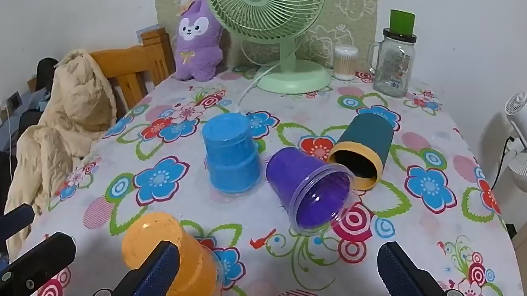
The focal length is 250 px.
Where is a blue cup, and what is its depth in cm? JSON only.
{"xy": [230, 153], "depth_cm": 25.2}
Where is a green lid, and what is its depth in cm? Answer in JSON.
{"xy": [402, 23], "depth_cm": 36.5}
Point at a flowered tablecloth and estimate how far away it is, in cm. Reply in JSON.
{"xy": [418, 148], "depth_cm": 34.1}
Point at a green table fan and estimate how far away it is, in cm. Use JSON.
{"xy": [268, 6], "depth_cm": 32.9}
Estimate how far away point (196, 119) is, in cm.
42.7
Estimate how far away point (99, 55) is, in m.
0.591
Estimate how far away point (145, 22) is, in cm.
55.2
